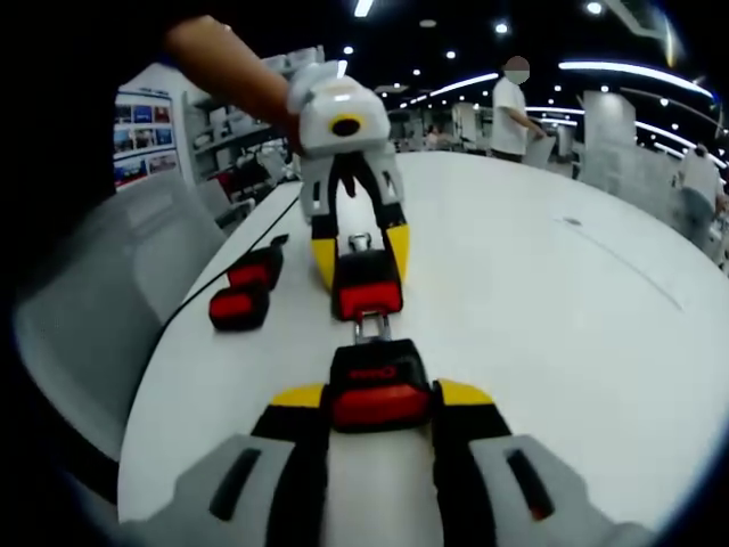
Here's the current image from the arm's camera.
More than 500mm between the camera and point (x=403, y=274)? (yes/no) No.
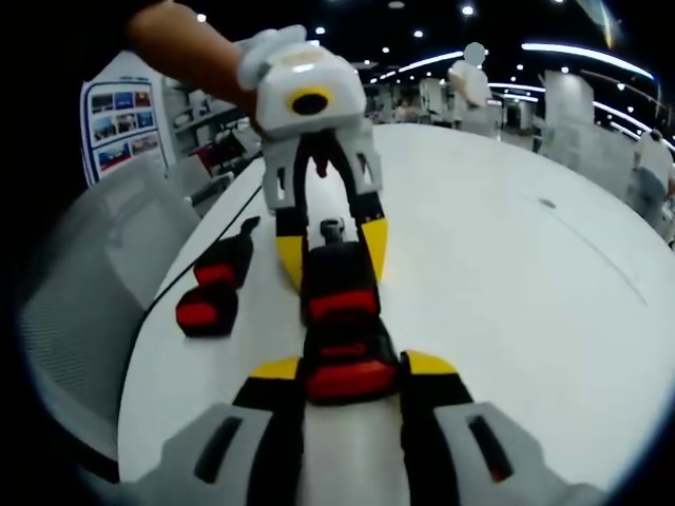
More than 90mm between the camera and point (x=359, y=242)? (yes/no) Yes.
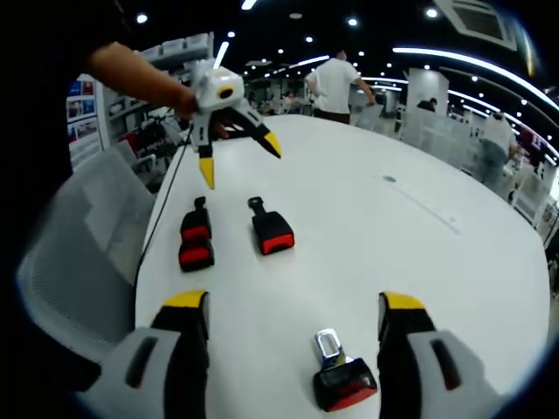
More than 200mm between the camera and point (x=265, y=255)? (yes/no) Yes.
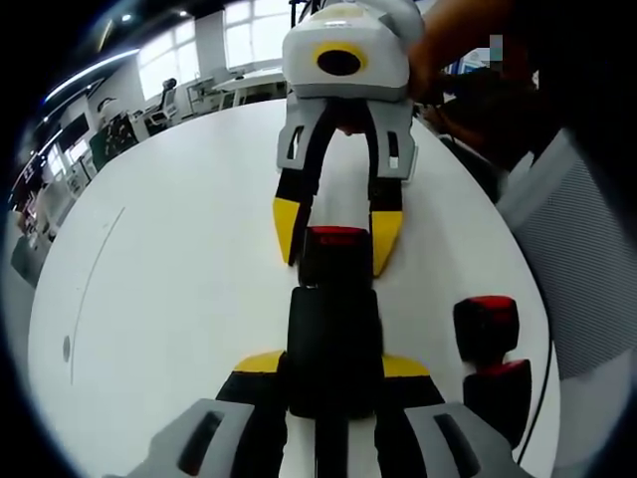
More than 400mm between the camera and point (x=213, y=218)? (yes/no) No.
